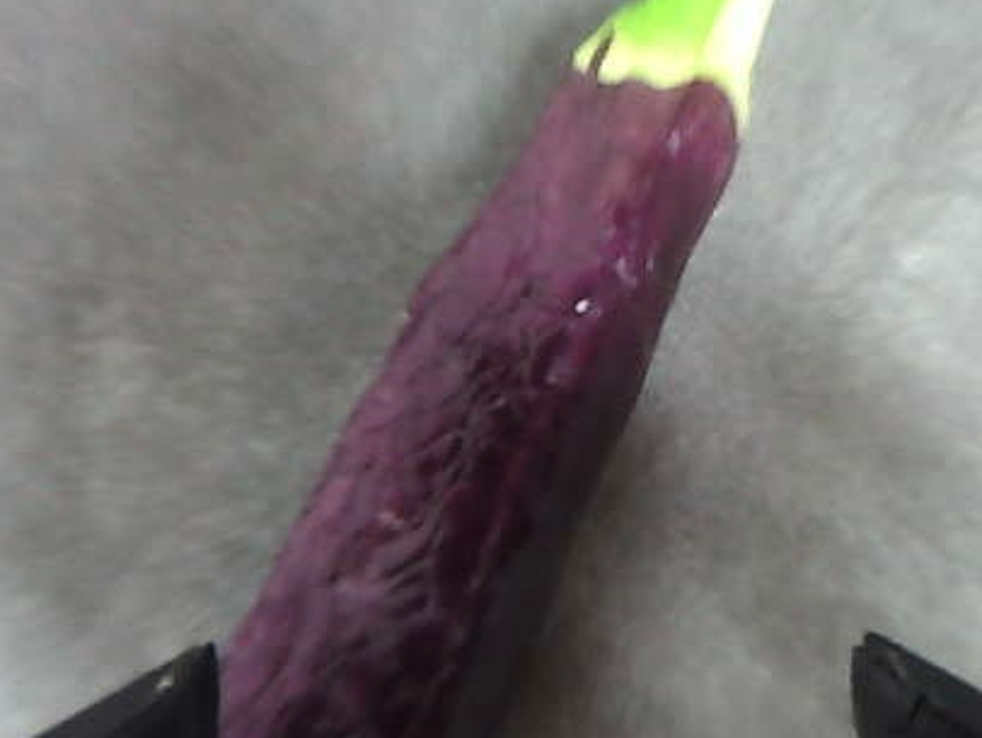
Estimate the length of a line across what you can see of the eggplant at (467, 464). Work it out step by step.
Actual span ≈ 3.7 cm
Edges: (350, 416), (578, 510)
Span in pixels = √((578 − 350)² + (510 − 416)²) = 247 px
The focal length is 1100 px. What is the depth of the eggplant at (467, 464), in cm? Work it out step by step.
Depth = focal length × actual span / span in pixels = 1100 × 3.7 / 247 = 16.5 cm
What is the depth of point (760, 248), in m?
0.181
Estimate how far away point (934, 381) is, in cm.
17.3
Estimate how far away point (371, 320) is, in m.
0.195
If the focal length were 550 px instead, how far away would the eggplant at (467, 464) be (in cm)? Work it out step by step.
Depth = focal length × actual span / span in pixels = 550 × 3.7 / 247 = 8.2 cm
